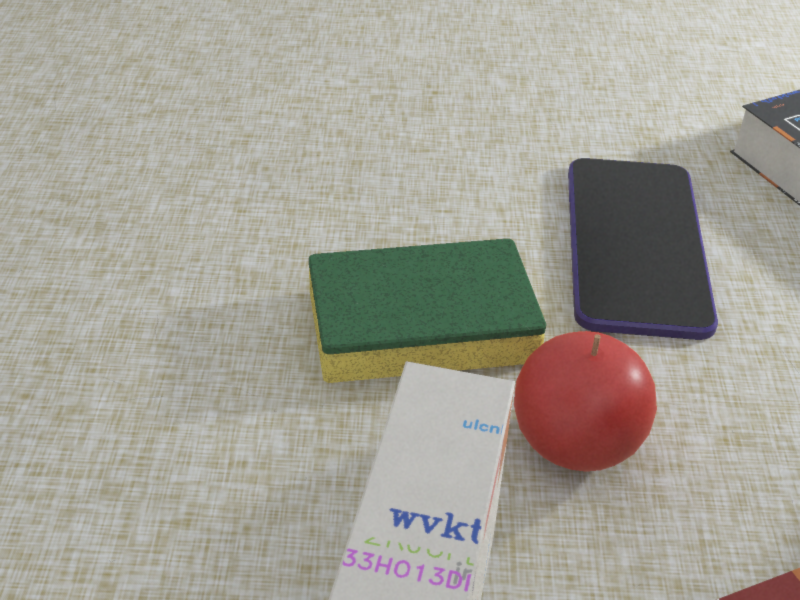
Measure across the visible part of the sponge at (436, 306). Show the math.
Actual size ≈ 10.8 cm
Edge pixels: (314, 319), (535, 297)
Size in the image = √((535 - 314)² + (319 - 297)²) = 222 px
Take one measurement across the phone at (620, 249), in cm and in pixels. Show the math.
Actual size ≈ 7.3 cm
Edge pixels: (571, 252), (703, 246)
Size in the image = √((703 - 571)² + (252 - 246)²) = 132 px
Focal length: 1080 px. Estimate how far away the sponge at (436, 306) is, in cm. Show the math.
Depth = focal length × actual size / size in the image = 1080 × 10.8 / 222 = 52.5 cm
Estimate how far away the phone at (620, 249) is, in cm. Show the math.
Depth = focal length × actual size / size in the image = 1080 × 7.3 / 132 = 59.7 cm
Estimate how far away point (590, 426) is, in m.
0.445
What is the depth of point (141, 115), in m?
0.691
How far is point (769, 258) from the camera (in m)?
0.599
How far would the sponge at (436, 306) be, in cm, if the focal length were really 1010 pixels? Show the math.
Depth = focal length × actual size / size in the image = 1010 × 10.8 / 222 = 49.1 cm
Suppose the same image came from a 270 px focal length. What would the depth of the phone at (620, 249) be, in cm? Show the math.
Depth = focal length × actual size / size in the image = 270 × 7.3 / 132 = 14.9 cm
